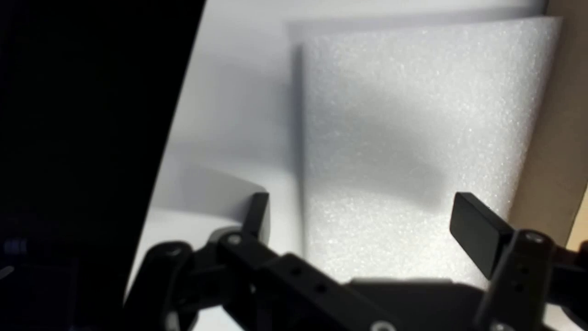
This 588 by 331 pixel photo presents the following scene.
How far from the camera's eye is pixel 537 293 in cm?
8.3

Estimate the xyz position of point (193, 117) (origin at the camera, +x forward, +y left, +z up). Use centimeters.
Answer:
(13.7, 4.2, 2.0)

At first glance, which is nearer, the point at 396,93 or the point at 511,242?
the point at 511,242

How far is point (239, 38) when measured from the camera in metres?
0.131

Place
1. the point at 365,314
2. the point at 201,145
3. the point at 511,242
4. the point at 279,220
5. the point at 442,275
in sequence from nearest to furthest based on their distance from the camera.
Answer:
the point at 365,314 → the point at 511,242 → the point at 201,145 → the point at 279,220 → the point at 442,275

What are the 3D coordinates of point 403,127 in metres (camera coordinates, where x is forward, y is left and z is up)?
(0.158, -0.050, 0.018)

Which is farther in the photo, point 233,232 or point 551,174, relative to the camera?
point 551,174

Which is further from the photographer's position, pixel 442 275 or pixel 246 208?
pixel 442 275

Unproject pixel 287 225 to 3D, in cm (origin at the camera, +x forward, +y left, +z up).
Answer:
(16.6, 0.4, -2.9)

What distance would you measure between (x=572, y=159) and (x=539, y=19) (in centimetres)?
6.4

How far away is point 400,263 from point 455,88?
97 millimetres

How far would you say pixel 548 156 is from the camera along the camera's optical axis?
0.162 m

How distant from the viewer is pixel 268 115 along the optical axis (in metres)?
0.144

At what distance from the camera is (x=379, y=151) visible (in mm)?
160

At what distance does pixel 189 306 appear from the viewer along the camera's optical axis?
0.108 metres

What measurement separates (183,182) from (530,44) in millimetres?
169

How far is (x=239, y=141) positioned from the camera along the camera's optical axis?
0.145 m

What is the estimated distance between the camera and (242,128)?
0.470ft

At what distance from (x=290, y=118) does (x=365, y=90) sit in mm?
35

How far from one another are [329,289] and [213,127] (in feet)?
0.279

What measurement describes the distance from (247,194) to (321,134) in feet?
0.141

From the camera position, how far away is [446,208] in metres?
0.181

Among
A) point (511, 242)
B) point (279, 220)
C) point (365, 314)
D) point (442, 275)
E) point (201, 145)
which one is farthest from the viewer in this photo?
point (442, 275)
